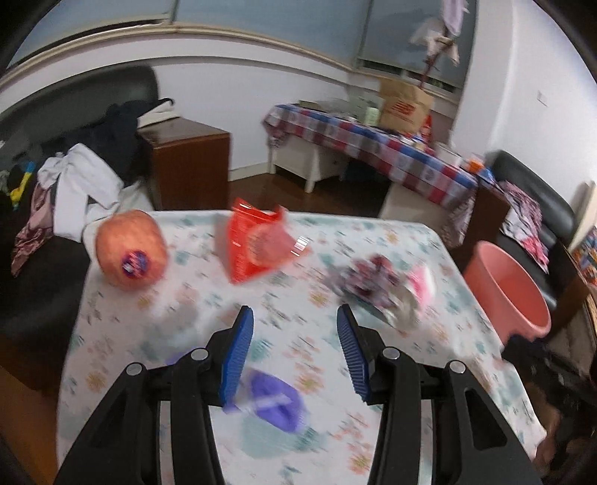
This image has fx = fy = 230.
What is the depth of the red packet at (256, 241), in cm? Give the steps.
Actual size ≈ 8.5 cm
Endpoints: (241, 199), (268, 271)
Apparent size = √((268 − 241)² + (271 − 199)²) = 77 px
Distance = focal length × actual size ÷ apparent size = 230 × 8.5 ÷ 77 = 25.4 cm
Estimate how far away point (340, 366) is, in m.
0.18
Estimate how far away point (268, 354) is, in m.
0.18
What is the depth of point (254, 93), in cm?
113.5
